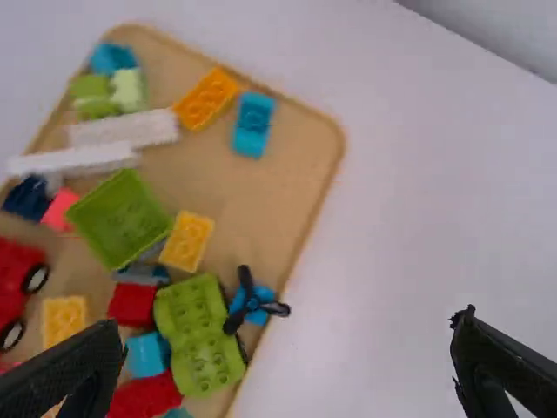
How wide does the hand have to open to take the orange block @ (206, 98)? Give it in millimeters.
Somewhere near 34 mm.
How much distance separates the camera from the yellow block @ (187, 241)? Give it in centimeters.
Close to 30.0 cm.
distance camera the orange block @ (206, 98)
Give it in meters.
Roughly 0.324 m from the viewpoint.
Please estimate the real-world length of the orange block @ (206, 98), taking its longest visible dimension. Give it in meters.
Around 0.067 m long.
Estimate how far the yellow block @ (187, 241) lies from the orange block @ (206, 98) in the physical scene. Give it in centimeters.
The distance is about 13.7 cm.
